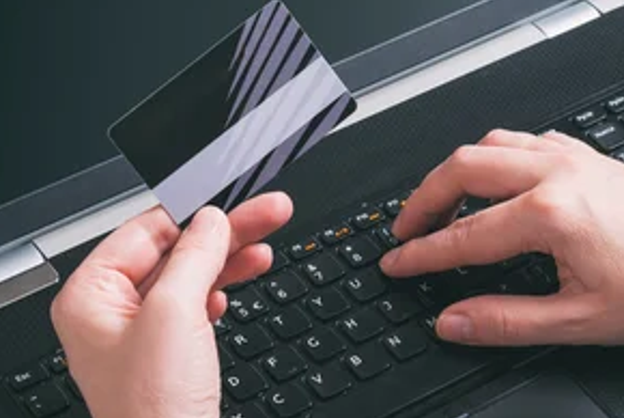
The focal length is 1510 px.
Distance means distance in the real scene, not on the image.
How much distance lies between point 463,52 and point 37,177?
0.98ft

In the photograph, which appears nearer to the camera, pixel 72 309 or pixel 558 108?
pixel 72 309

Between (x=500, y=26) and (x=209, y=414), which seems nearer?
(x=209, y=414)

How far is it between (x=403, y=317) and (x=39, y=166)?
231 mm

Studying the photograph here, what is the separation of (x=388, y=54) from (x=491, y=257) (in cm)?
19

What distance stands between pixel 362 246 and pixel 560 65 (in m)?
0.21

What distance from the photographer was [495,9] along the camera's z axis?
100cm

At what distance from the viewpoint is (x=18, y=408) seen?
81 centimetres

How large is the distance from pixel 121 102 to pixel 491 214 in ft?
0.76

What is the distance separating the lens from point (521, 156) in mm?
860

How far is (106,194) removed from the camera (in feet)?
2.97

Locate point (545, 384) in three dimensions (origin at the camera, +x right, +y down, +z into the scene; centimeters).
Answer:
(13, 10, 81)

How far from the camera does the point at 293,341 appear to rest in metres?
0.83

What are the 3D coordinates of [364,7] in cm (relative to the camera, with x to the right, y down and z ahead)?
(3, -13, 96)

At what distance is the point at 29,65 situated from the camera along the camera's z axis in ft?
2.87

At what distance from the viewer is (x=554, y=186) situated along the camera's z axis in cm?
84

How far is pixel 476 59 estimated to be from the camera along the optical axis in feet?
3.28

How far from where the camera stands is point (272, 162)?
31.6 inches

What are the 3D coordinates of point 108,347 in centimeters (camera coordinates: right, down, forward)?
(-10, 7, 72)

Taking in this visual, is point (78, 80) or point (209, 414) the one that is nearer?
point (209, 414)

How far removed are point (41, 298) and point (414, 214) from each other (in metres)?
0.22
